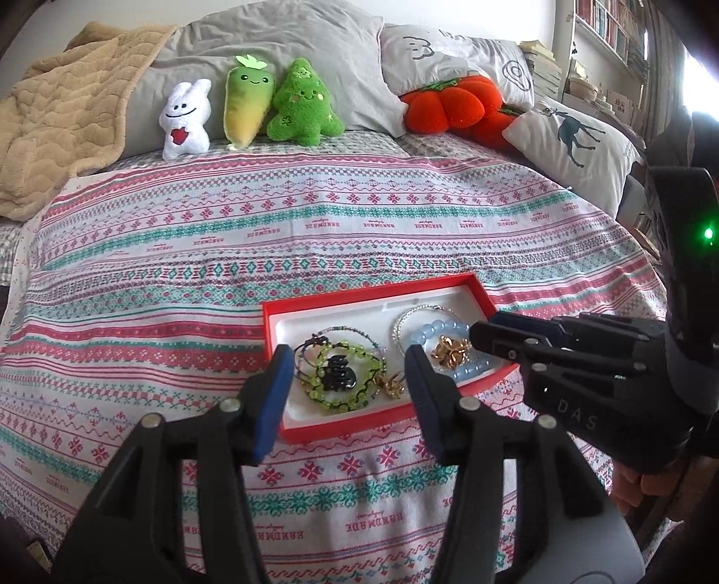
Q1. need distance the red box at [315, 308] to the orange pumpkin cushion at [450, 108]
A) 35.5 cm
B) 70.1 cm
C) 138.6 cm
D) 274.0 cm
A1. B

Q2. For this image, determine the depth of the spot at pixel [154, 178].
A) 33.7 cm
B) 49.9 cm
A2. A

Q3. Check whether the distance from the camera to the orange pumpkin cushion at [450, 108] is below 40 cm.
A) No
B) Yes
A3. A

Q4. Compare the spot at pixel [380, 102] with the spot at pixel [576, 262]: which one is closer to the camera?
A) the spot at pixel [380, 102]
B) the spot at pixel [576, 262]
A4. B

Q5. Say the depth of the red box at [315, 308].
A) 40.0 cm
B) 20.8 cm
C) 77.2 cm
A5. B

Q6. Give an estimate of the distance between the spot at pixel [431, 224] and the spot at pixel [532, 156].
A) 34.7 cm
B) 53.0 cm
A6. B

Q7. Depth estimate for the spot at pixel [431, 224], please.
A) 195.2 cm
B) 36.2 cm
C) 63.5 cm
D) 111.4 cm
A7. B

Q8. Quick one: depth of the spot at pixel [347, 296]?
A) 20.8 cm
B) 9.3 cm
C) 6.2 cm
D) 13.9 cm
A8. A

